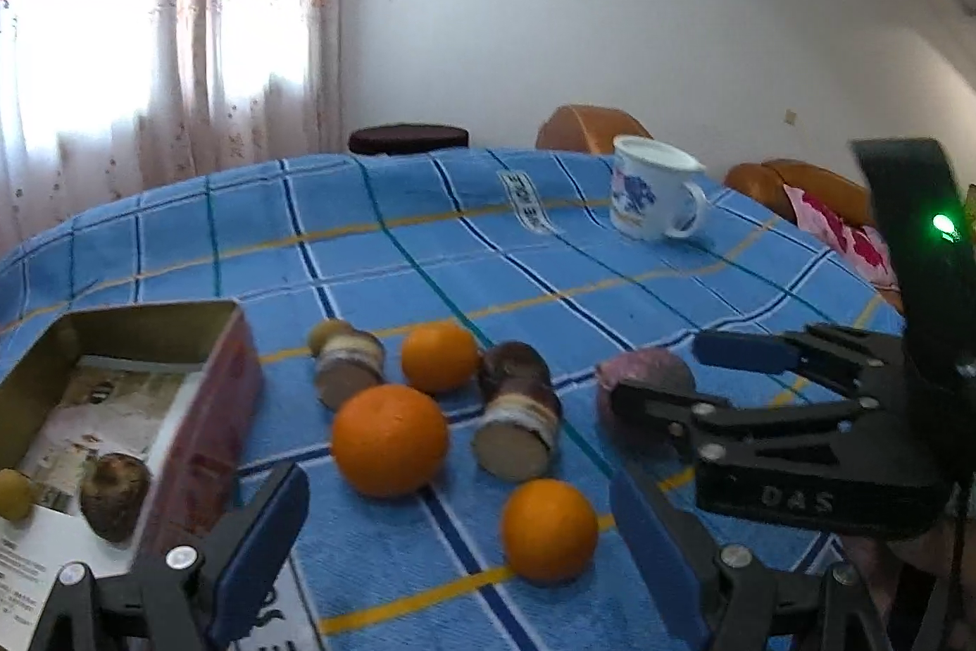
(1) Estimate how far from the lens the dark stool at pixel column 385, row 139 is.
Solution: 183.5 cm
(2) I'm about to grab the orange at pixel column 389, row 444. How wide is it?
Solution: 4.5 cm
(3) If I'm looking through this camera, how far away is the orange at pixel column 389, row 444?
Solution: 15.4 cm
